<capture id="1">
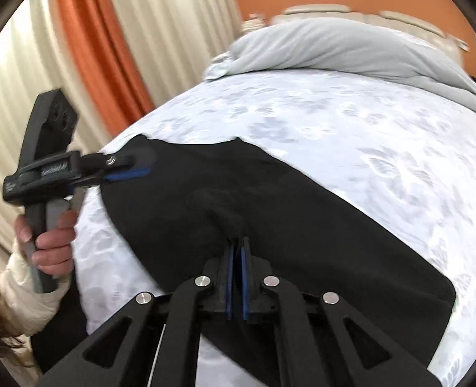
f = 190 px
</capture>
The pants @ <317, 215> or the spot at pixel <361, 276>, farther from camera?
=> the pants @ <317, 215>
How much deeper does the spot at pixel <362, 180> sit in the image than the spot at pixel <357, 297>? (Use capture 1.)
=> 3.6 inches
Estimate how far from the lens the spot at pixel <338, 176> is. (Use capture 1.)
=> 9.0 inches
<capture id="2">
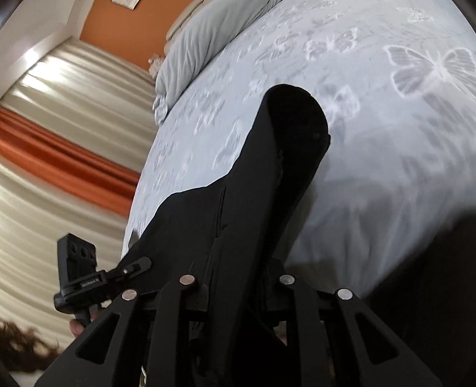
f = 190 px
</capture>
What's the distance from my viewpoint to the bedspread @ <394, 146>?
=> 4.7 inches
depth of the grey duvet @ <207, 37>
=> 30.8 inches
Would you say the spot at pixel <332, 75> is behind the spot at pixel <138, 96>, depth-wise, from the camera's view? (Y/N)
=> N
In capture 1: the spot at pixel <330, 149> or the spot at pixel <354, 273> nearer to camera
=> the spot at pixel <354, 273>
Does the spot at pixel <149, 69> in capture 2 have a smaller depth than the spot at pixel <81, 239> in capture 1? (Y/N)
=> N
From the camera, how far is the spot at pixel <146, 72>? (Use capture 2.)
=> 82.1 inches
